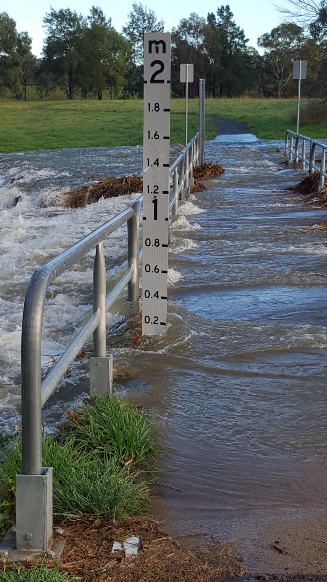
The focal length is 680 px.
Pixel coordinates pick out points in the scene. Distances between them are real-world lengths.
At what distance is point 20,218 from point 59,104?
5628 cm

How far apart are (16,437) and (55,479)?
568 millimetres

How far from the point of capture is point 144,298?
509cm

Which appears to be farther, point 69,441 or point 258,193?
point 258,193

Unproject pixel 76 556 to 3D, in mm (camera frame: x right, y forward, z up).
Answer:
(-332, 2605, -1016)

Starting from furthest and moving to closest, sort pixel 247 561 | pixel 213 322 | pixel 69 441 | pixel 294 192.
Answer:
pixel 294 192, pixel 213 322, pixel 69 441, pixel 247 561

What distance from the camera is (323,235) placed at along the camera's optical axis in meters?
9.77

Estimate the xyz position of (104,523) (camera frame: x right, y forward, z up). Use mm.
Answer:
(-245, 2816, -963)

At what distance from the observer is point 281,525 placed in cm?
289

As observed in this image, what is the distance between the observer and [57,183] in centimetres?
1866

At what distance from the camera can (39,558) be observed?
255 centimetres

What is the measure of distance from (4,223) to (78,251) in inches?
422

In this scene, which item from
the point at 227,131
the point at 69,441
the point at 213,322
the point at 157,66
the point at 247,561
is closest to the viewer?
the point at 247,561

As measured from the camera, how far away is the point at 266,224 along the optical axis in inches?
423

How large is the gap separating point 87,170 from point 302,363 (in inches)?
666

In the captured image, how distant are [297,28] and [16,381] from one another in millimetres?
37529

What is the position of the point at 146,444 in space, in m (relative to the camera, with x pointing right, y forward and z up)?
(-0.09, 3.49, -0.79)

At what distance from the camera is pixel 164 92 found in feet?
15.4

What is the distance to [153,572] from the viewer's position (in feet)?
8.31

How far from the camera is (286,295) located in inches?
264

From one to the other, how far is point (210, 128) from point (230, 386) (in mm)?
33754

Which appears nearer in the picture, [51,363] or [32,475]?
[32,475]

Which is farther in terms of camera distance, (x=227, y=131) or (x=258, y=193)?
(x=227, y=131)
